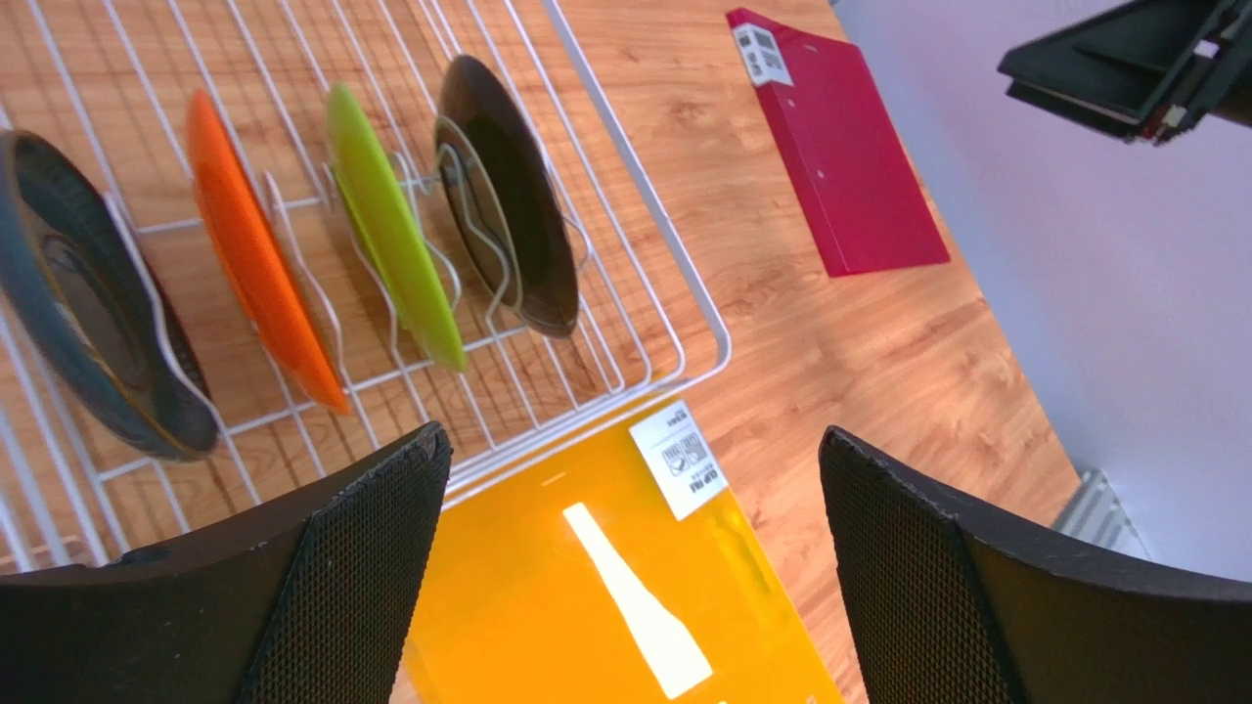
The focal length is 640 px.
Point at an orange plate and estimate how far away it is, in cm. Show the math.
Pixel: (237, 223)
Edge pixels: (188, 116), (316, 400)
Apparent size = √((316 − 188)² + (400 − 116)²) = 312 px
Actual size ≈ 11.6 cm
Distance = focal length × actual size / apparent size = 640 × 11.6 / 312 = 23.8 cm
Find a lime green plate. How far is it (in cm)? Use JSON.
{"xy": [384, 223], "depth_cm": 25.7}
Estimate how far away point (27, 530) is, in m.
0.27
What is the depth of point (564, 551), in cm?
39.0
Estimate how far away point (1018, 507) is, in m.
0.68
